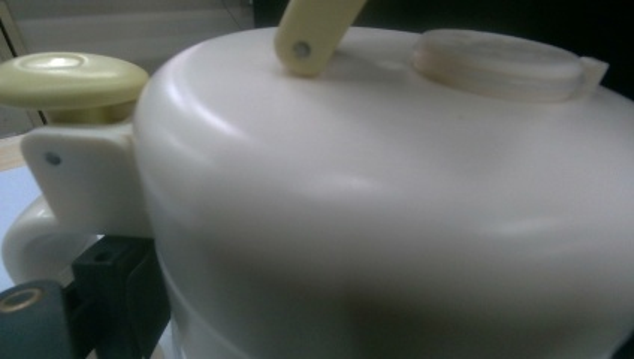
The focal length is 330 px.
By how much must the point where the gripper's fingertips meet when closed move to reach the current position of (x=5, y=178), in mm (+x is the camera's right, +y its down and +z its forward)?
(-200, -8, 83)

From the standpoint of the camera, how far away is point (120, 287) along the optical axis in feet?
0.200

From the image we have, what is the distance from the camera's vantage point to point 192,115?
55 mm

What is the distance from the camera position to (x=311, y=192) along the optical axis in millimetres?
46

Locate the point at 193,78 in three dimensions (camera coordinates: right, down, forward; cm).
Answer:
(-2.5, -2.0, 6.4)

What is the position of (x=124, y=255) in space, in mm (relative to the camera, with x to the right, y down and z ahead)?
(-38, 15, 63)

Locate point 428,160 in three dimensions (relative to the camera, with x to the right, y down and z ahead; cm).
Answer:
(1.7, -0.3, 4.9)

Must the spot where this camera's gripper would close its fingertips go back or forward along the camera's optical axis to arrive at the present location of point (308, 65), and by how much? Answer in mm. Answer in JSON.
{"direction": "back", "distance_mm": 49}

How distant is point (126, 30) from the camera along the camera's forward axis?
45.13 inches

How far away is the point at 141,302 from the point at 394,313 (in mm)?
52

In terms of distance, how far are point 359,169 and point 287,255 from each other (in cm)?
1.6

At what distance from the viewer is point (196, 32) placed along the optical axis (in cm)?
129.3

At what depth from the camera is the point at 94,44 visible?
110.3cm

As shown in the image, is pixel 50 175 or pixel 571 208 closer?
pixel 571 208

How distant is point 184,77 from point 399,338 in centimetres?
6.1

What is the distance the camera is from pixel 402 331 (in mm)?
47

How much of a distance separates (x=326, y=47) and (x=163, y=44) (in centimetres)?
141.1

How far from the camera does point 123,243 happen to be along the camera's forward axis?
0.067 m

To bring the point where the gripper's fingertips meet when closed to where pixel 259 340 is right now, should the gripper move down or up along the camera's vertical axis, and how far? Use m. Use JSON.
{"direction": "down", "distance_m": 0.020}

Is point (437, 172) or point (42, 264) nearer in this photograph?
point (437, 172)

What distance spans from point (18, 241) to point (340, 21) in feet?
0.291

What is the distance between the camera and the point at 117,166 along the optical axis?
2.43 inches

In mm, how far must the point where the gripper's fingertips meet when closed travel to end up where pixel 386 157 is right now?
65
